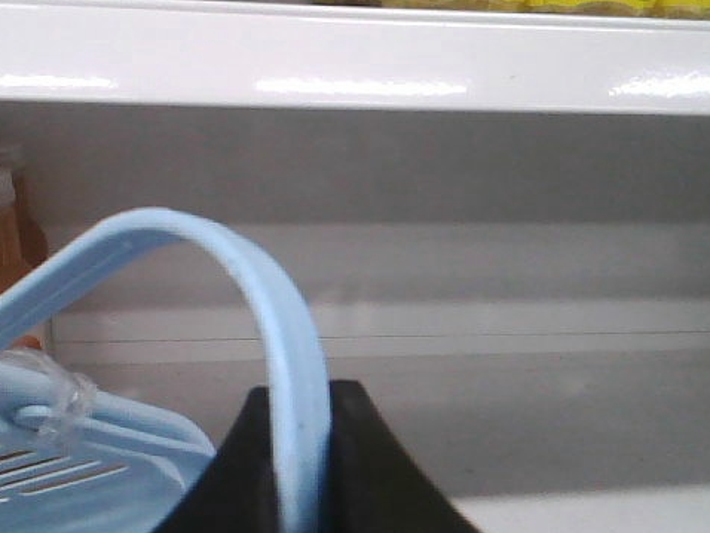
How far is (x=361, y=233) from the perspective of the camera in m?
0.614

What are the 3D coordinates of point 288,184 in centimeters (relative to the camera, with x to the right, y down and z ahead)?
(-5.3, -6.6, 58.0)

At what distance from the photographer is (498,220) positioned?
63.4cm

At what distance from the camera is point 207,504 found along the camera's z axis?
0.080m

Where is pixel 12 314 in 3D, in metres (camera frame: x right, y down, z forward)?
(-0.063, 0.009, 0.132)

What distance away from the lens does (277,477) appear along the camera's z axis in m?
0.086

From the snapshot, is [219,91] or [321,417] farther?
[219,91]

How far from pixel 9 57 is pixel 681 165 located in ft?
1.918

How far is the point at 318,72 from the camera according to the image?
0.772 ft

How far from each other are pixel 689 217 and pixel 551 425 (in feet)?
0.793

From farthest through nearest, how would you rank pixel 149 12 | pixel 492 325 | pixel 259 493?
pixel 492 325, pixel 149 12, pixel 259 493

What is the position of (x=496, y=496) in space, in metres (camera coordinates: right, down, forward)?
(0.091, 0.149, 0.487)

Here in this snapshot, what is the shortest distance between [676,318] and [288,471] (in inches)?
27.22

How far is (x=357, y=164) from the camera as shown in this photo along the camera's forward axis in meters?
0.591

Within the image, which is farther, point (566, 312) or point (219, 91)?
point (566, 312)

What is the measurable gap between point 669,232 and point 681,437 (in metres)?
0.190

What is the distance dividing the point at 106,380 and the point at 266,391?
0.506 m

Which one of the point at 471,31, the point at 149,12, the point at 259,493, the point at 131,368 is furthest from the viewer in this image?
the point at 131,368

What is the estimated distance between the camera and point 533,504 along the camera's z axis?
1.588ft

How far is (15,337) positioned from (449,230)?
0.510 meters

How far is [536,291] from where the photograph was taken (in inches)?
26.33

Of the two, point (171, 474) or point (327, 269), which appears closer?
point (171, 474)

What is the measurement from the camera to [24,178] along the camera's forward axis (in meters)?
0.494
